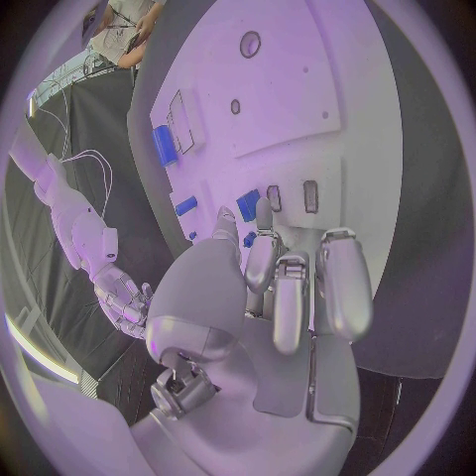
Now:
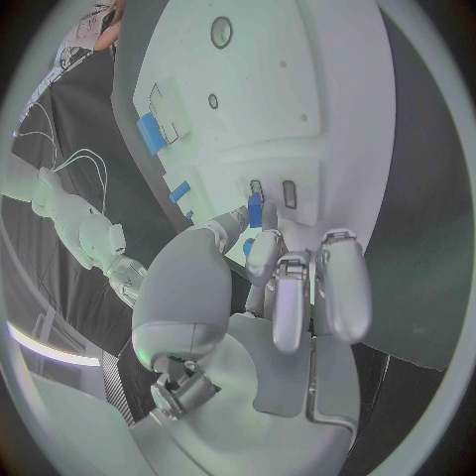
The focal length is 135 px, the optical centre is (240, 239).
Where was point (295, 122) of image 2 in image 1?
[316, 120]
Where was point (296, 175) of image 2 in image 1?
[317, 174]
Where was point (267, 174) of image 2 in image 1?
[286, 176]
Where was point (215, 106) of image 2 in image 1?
[237, 111]
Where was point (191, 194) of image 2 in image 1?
[198, 211]
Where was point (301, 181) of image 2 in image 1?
[324, 180]
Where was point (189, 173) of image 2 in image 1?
[199, 186]
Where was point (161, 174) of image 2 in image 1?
[167, 192]
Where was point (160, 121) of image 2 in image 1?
[175, 130]
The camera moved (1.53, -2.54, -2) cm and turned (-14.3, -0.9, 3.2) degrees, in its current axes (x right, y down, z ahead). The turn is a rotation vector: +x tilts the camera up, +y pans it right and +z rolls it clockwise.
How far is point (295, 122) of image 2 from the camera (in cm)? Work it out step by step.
Same point in image 1: (316, 120)
Lens distortion: too large to triangulate
Estimated depth: about 7.3 cm
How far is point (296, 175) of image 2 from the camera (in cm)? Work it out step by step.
Same point in image 1: (317, 174)
Lens distortion: too large to triangulate
Estimated depth: about 9.8 cm
